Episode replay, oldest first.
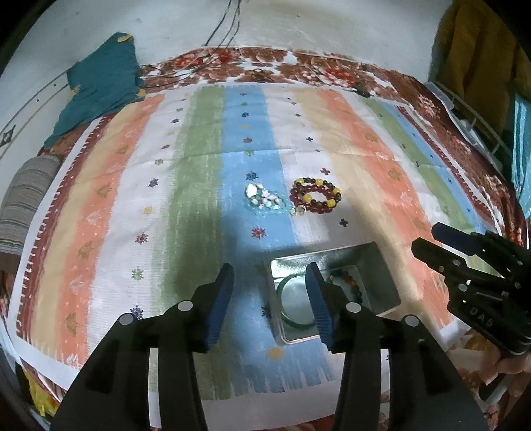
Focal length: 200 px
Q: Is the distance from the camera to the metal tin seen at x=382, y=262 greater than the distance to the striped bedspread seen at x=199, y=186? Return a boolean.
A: False
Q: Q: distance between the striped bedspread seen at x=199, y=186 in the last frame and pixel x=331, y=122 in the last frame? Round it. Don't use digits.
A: Thirty-nine centimetres
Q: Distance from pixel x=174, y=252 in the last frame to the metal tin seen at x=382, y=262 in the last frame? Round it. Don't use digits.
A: Twenty-eight centimetres
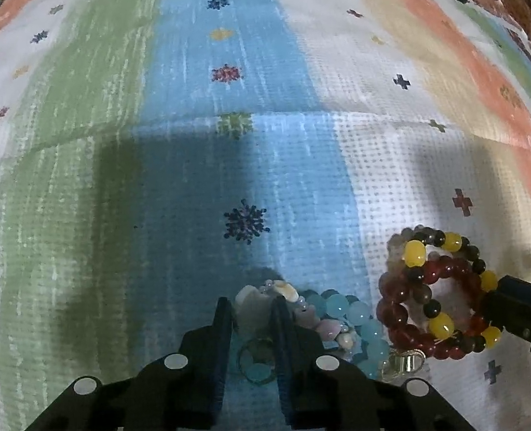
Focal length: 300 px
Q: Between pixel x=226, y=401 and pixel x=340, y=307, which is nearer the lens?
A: Pixel x=226, y=401
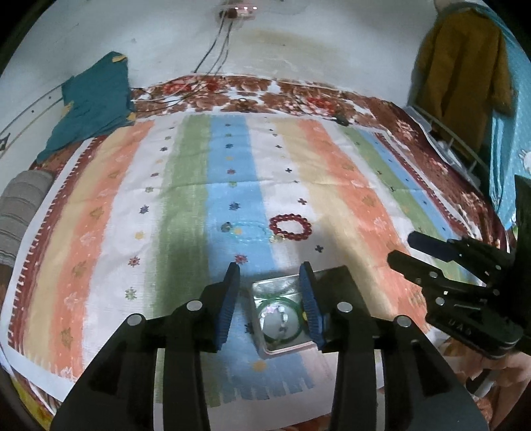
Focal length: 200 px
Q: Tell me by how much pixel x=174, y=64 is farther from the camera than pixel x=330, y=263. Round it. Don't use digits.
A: Thirty-six centimetres
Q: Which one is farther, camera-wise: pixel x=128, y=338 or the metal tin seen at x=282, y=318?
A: The metal tin seen at x=282, y=318
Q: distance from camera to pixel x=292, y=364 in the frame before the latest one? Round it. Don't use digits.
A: Seven centimetres
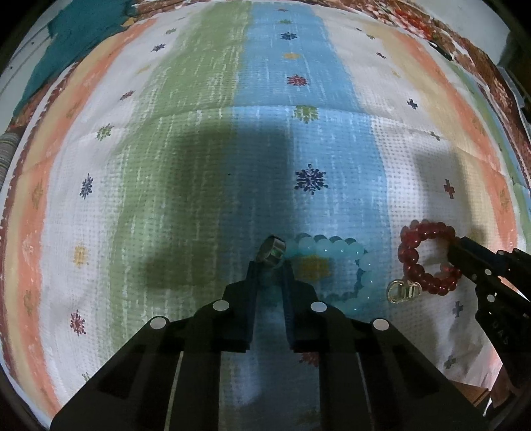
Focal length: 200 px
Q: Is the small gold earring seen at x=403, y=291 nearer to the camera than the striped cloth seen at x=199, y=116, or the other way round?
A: The small gold earring
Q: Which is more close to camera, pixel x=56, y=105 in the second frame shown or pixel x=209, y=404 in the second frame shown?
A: Pixel x=209, y=404 in the second frame shown
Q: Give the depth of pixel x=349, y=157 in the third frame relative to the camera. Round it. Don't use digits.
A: Sixty centimetres
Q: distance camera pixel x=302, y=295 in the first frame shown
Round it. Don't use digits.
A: Twenty-five centimetres
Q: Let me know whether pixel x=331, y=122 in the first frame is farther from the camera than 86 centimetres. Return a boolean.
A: False
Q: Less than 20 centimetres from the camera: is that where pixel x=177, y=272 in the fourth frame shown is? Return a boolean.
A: True
